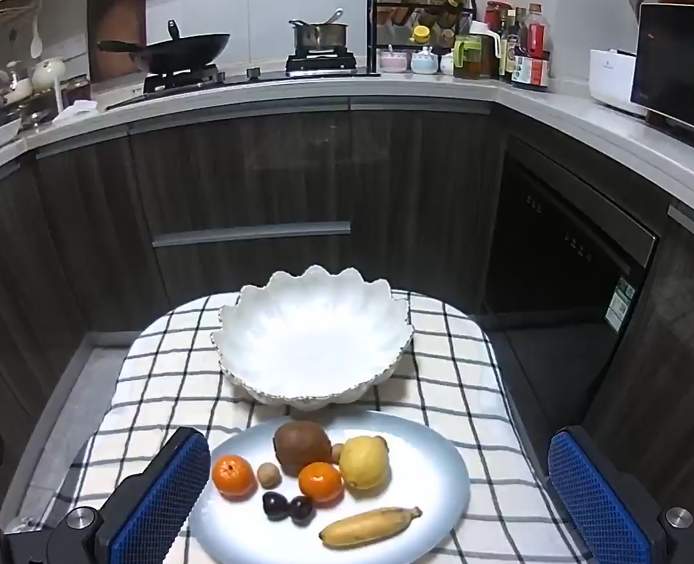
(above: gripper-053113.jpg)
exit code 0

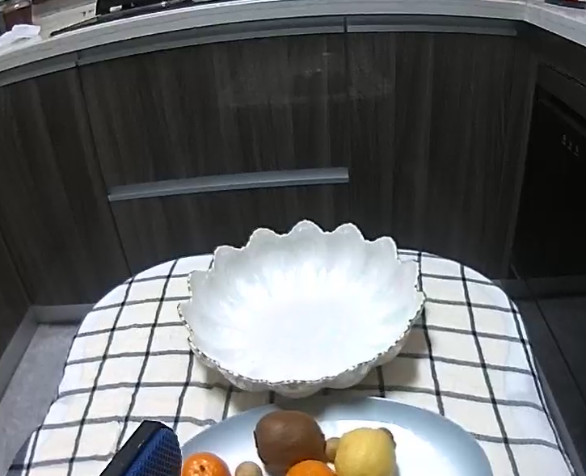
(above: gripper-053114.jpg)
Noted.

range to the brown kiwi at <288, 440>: 16.5 inches
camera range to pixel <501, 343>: 21.6 inches
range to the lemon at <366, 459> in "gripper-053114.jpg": 15.2 inches
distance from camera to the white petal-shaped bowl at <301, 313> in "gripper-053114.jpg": 24.9 inches
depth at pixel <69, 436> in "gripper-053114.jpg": 19.6 inches
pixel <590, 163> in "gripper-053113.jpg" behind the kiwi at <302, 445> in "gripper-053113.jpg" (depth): 6.9 inches
